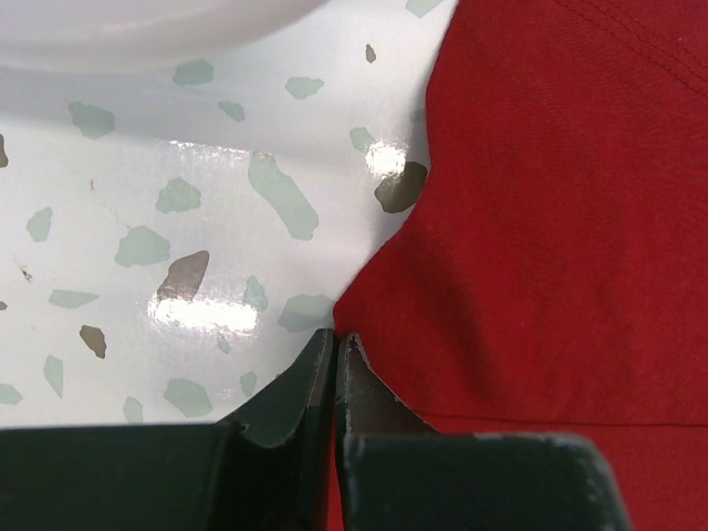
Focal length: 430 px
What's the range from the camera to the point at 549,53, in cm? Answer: The camera is 13.6 centimetres from the point at 549,53.
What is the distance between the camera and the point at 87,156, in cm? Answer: The camera is 13.2 centimetres from the point at 87,156.
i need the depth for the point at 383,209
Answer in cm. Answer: Approximately 14.4 centimetres.
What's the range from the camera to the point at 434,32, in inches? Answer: 5.2 inches or so.
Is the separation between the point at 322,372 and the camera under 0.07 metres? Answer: No.
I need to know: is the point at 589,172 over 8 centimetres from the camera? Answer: Yes.
